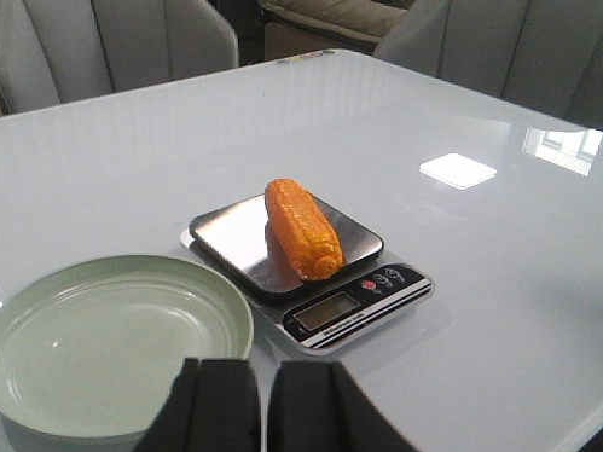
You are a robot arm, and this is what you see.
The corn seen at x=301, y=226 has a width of 43 millimeters.
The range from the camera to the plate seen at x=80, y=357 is 442 millimeters.
